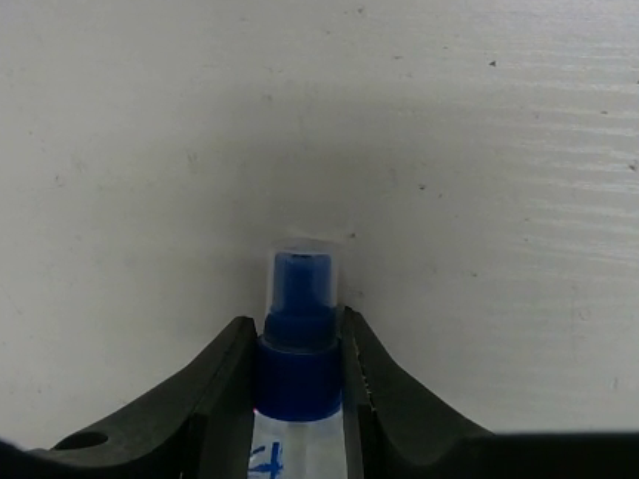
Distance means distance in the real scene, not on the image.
Q1. Give an estimate of the distance between the spot at pixel column 123, row 337 and the spot at pixel column 198, row 207.
A1. approximately 4.9 centimetres

Q2. From where this photo was taken, how far away is the spot at pixel column 329, row 340?
A2. approximately 13.9 centimetres

Q3. Which of these two is further from the camera: the spot at pixel column 198, row 207, the spot at pixel column 508, row 188?
A3. the spot at pixel column 198, row 207

Q4. Need to know the nearer one: the spot at pixel column 123, row 337 or the spot at pixel column 317, row 147.
A4. the spot at pixel column 317, row 147

Q5. Compute the depth of the spot at pixel column 70, row 80 in camera coordinates.
A5. approximately 15.1 centimetres

Q6. Range to the spot at pixel column 122, row 80?
A6. approximately 14.7 centimetres

Q7. How long would a straight line from the spot at pixel column 70, row 80 to the spot at pixel column 508, row 188 be?
A7. approximately 11.2 centimetres

